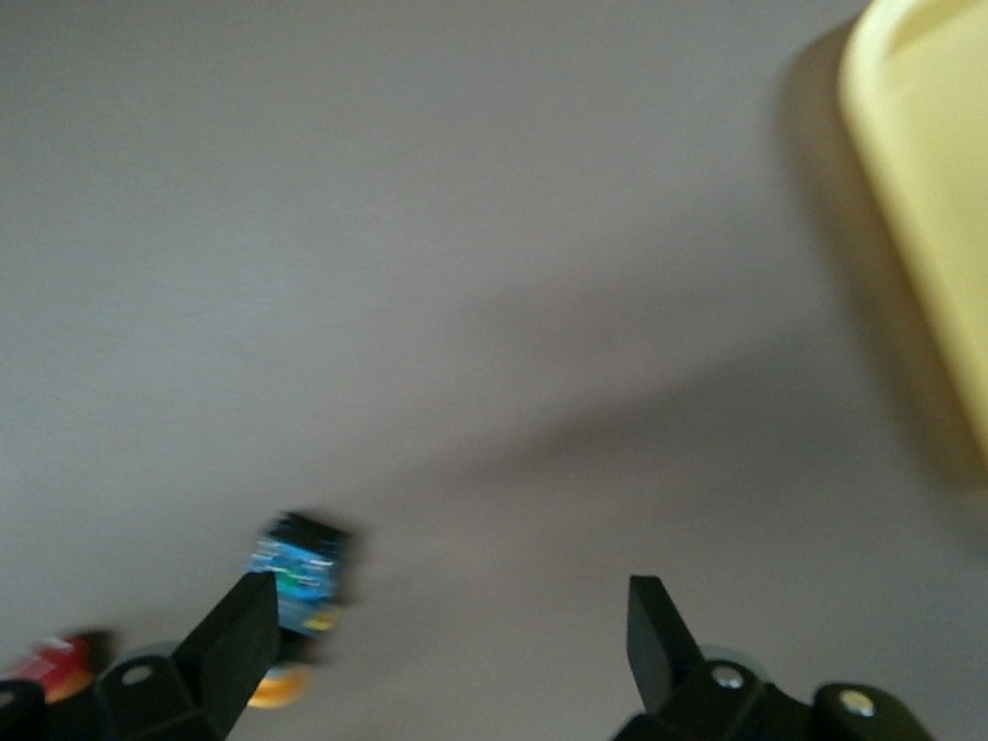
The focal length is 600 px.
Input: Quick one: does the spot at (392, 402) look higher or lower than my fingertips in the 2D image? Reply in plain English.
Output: In the 2D image, the spot at (392, 402) appears higher than the fingertips.
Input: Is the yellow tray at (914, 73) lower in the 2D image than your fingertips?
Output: No.
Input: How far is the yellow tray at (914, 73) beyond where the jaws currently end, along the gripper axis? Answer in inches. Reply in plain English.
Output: Along the tool axis, the yellow tray at (914, 73) sits beyond the tool tip by 4.2in.
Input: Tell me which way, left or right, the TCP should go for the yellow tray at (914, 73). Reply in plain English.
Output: To grasp the yellow tray at (914, 73), the jaws have to slide right.
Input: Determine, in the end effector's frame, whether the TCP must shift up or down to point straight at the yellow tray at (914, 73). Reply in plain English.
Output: In the gripper's own frame, the vertical direction toward the yellow tray at (914, 73) is up.
